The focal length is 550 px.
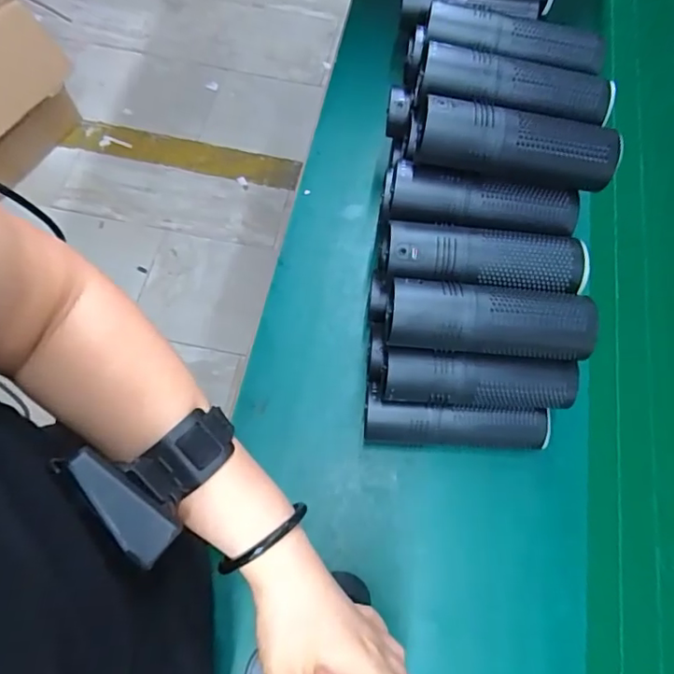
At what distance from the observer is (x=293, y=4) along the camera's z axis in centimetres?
175.8

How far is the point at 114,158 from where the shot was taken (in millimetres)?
1520

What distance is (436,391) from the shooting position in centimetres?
45.5

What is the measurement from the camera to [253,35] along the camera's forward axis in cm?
167.8

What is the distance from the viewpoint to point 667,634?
858mm

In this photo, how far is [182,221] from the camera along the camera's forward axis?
4.807 feet

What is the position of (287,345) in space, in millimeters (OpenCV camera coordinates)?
(-49, 8, 549)

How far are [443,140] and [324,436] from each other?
0.289 m

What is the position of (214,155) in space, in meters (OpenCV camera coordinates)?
(-0.344, -0.512, 1.525)

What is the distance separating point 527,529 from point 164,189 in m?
1.318

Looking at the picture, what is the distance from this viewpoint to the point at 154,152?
5.012ft

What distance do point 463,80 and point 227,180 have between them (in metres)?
1.142

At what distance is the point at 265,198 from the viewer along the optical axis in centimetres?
149.0

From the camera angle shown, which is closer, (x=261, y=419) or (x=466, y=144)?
(x=466, y=144)

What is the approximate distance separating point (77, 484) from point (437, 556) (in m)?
0.325

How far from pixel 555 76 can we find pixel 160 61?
1.547m

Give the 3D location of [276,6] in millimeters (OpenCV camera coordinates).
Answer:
(-198, -1092, 1744)

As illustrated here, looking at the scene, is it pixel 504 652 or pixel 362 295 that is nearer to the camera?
pixel 504 652

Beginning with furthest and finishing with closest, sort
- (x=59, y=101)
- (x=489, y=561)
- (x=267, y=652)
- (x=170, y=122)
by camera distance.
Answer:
(x=170, y=122) > (x=59, y=101) > (x=489, y=561) > (x=267, y=652)

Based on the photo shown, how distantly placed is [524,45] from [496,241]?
0.188 metres

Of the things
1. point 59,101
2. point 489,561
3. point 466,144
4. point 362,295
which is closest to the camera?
point 466,144

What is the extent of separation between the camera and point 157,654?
31.4 centimetres

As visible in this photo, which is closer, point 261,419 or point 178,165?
point 261,419
